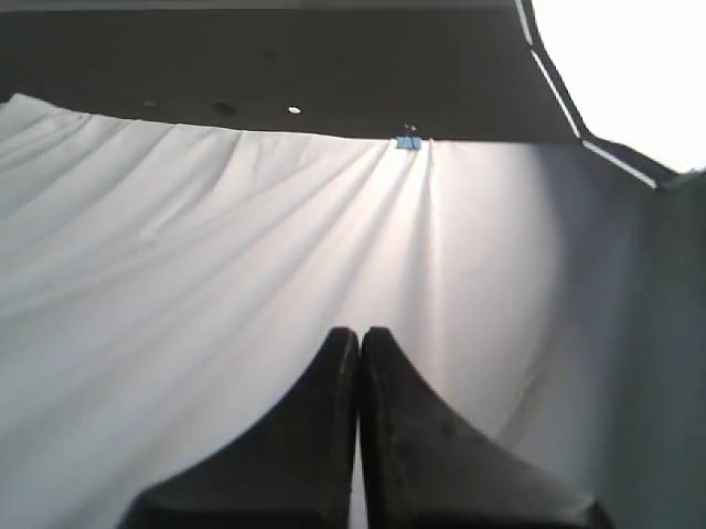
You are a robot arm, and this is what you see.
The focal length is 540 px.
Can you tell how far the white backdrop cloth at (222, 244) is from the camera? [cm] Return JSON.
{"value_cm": 102.1}

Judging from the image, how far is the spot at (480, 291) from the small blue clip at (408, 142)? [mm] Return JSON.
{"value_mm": 317}

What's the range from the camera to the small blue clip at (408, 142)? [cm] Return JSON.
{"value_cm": 106.0}

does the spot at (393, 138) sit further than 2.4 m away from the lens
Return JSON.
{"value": false}

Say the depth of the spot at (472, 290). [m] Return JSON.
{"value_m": 1.012}

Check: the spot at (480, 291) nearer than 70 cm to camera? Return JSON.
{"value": false}

